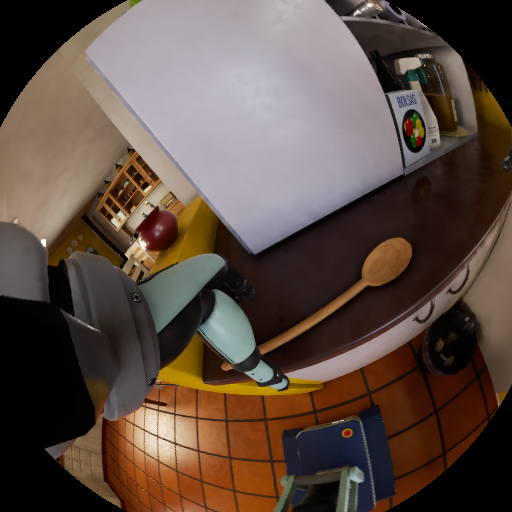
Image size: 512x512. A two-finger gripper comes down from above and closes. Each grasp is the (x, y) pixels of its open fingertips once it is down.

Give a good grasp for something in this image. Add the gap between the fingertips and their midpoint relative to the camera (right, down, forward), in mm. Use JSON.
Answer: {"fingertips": [[337, 291], [351, 311]], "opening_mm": 33, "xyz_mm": [104, 53, 180]}

